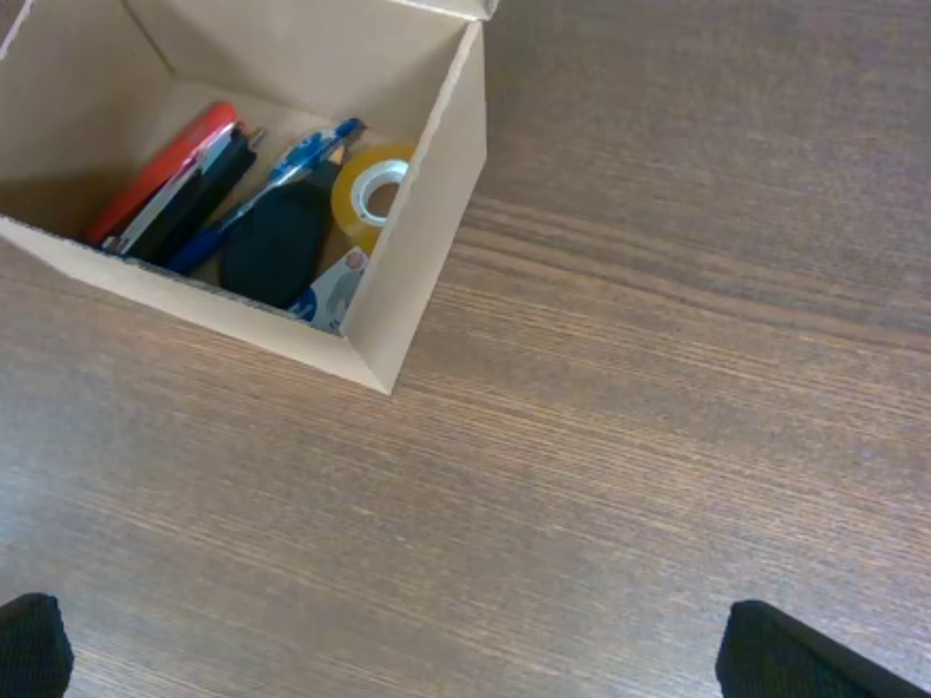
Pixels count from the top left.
Lining up with the blue pen near (320, 147) — what's the left/right and up/down move for the gripper in centimeters?
=> Aiming the tool tip at the blue pen near (320, 147) without moving forward requires 4.1 cm left and 3.3 cm up.
Distance between end-effector fingertips and the yellow tape roll near (375, 170) in centimeters?
=> The yellow tape roll near (375, 170) lies roughly 28.3 cm from the fingertips.
How far does the hand need to go straight ahead to be even with the blue pen near (320, 147) in centimeters?
=> Along where the gripper points, the separation between its tips and the blue pen near (320, 147) is 30.1 cm.
